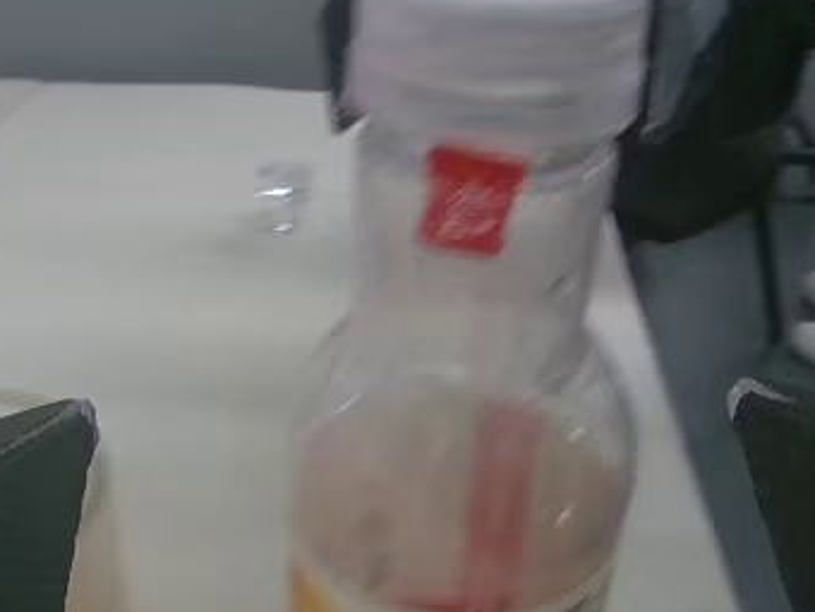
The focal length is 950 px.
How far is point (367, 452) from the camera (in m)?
0.157
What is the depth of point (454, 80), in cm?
12.1
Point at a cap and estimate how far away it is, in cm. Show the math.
Pixel: (504, 42)
Edges: (352, 34), (641, 56)
Size in pixels = √((641 - 352)² + (56 - 34)²) = 290 px
Actual size ≈ 3.9 cm
Distance from the camera = focal length · actual size / size in pixels = 950 · 3.9 / 290 = 12.8 cm
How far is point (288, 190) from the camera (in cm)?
53.0
